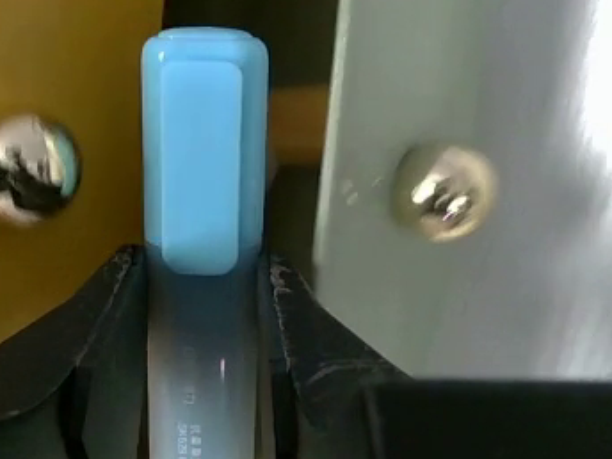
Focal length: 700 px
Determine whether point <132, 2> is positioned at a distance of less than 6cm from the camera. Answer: no
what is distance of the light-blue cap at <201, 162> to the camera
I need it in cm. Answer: roughly 12.6cm
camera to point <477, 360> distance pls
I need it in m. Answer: roughly 0.220m
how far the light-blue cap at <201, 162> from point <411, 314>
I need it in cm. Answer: roughly 8.4cm
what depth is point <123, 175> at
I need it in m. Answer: roughly 0.145m
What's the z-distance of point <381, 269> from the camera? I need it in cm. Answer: roughly 16.1cm
